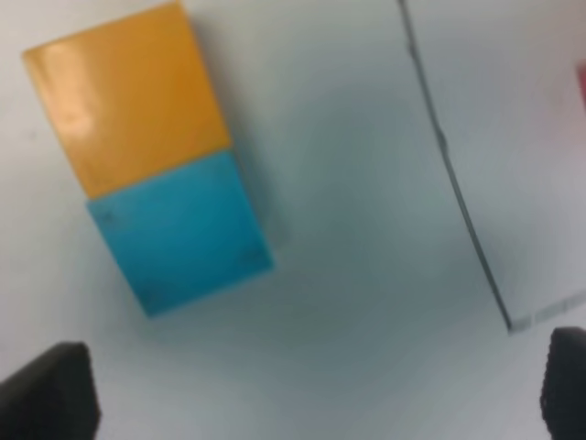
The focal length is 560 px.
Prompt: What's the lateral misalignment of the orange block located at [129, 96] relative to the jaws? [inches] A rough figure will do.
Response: 2 in to the left to line up with the orange block located at [129, 96].

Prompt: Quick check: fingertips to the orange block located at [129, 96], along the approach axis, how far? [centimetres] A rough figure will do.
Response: It's 5 cm.

